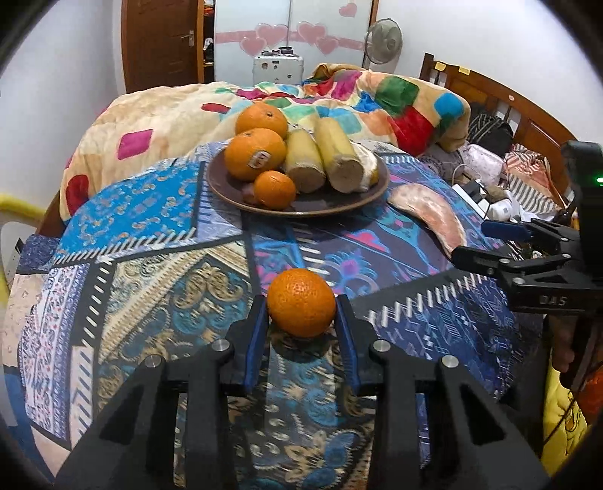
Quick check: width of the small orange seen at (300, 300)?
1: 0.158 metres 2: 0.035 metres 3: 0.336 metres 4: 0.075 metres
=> 2
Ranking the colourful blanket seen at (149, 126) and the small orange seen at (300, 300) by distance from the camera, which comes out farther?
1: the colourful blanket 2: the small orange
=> 1
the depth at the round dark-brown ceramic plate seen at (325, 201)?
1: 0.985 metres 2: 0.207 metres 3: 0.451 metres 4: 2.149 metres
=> 2
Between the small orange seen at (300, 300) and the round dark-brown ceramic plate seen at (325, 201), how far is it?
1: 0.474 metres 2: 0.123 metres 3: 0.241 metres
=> 2
